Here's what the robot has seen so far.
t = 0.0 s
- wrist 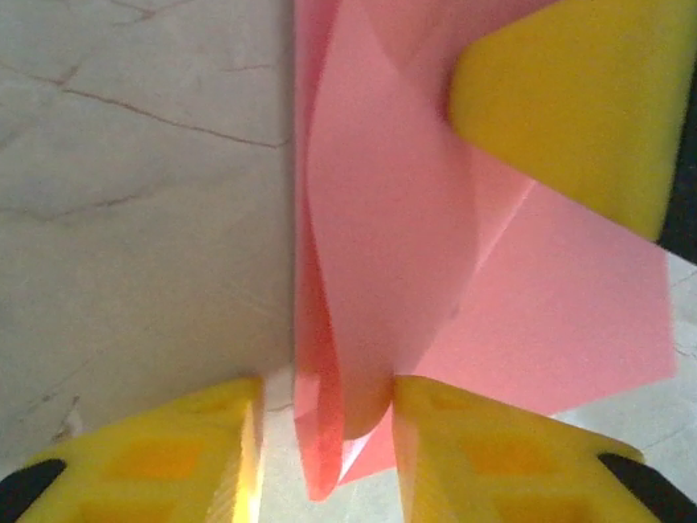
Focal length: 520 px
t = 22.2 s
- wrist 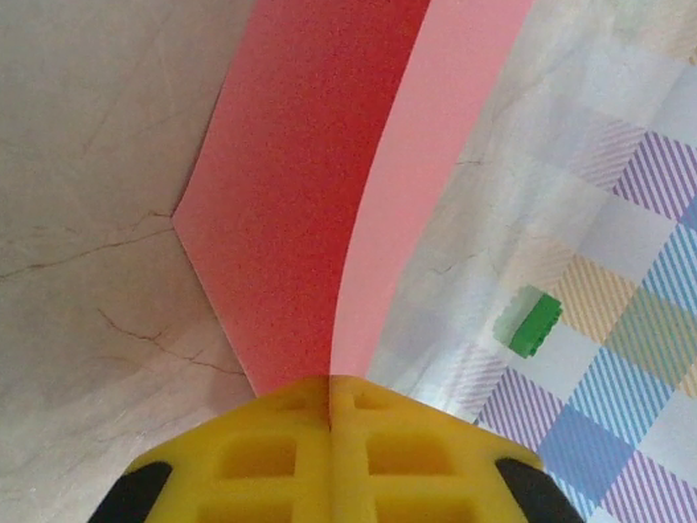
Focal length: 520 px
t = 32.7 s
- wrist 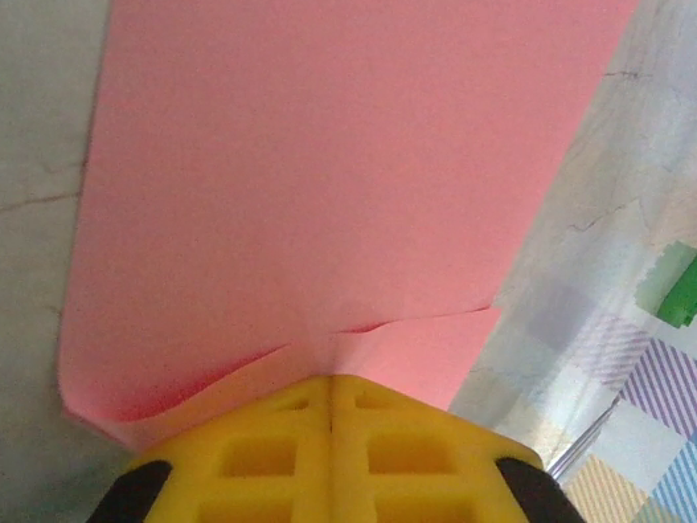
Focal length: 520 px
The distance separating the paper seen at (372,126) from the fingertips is 5.2 centimeters.
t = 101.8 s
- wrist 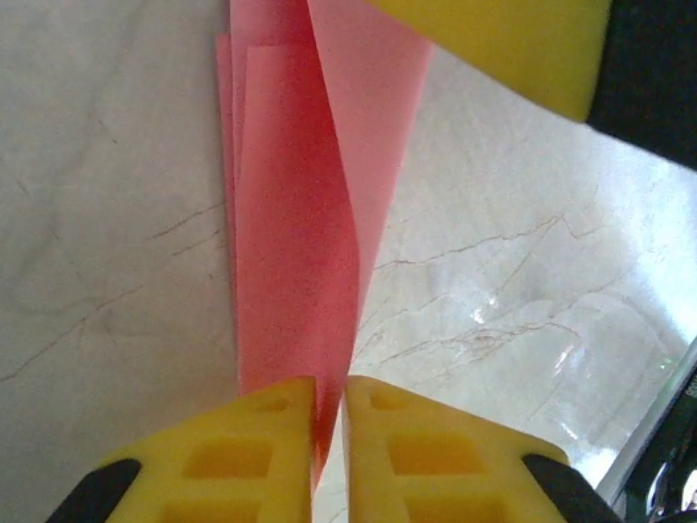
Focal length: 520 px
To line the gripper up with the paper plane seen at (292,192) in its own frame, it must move 3.5 centimeters up.
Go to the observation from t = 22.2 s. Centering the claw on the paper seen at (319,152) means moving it 0.2 centimeters left and 4.7 centimeters up.
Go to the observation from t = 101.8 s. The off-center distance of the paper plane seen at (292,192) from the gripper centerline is 0.6 centimeters left.
